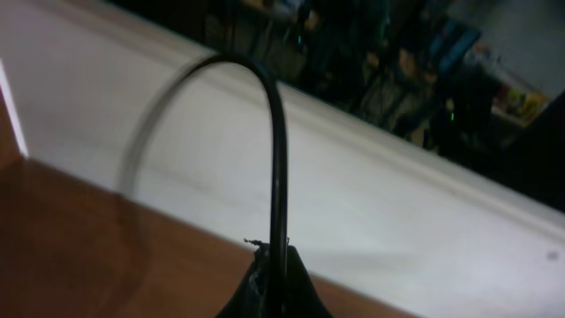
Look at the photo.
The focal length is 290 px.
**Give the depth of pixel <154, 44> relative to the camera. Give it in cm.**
About 43.5 centimeters.

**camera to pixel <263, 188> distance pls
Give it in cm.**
About 55.7 centimeters.

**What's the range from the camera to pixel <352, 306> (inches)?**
About 26.4 inches.

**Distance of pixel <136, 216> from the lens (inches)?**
About 24.8 inches.

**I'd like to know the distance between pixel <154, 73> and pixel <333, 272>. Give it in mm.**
About 560 millimeters.

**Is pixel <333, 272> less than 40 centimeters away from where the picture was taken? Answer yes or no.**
No.

